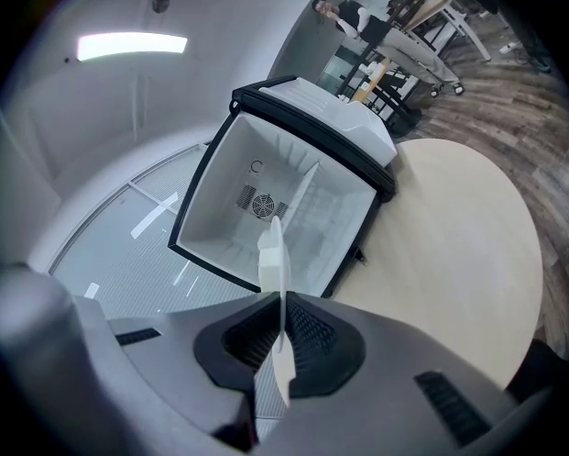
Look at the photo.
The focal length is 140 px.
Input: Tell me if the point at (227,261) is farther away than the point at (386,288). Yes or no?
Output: yes
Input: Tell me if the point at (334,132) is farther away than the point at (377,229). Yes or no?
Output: no
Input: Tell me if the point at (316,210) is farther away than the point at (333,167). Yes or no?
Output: yes
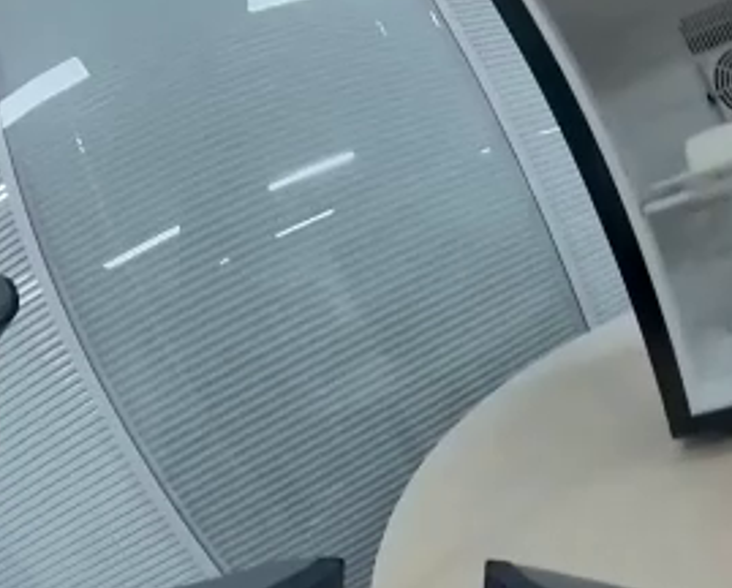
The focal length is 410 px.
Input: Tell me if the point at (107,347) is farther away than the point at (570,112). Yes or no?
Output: yes
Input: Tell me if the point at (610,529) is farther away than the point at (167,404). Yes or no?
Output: no
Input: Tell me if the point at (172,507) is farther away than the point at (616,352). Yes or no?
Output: yes
